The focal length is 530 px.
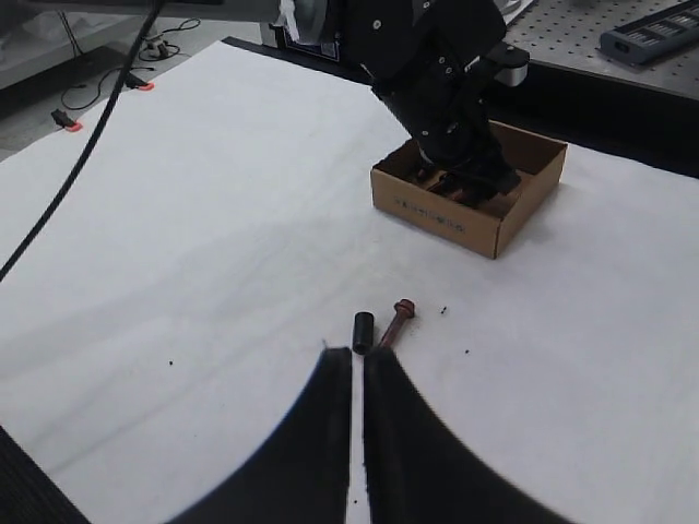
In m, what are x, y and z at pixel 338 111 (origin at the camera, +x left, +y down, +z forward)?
(0.024, -0.172, 0.733)

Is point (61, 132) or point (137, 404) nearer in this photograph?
point (137, 404)

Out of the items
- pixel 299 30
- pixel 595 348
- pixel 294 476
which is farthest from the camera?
pixel 595 348

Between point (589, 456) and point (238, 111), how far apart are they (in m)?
0.598

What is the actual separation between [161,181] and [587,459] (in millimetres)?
533

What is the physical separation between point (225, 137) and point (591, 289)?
482 mm

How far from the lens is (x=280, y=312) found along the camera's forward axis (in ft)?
1.618

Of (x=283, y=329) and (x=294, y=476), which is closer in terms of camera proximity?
(x=294, y=476)

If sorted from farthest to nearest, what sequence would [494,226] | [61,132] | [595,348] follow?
1. [61,132]
2. [494,226]
3. [595,348]

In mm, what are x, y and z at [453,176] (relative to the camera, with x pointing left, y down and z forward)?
(-102, -62, 548)

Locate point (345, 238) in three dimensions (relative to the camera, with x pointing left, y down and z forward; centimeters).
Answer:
(1.0, 0.2, 55.6)

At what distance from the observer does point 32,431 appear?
0.426m

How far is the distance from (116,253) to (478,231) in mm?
376

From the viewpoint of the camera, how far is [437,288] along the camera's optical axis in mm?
499

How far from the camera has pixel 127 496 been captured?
0.385 meters

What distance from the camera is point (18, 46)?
2233mm

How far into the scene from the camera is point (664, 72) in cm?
63.7

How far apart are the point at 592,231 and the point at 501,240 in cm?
10.1

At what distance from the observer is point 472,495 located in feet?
0.216

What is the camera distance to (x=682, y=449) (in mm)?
376

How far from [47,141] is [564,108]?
2.277 feet

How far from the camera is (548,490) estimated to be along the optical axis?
364 millimetres

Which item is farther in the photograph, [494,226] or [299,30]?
[494,226]
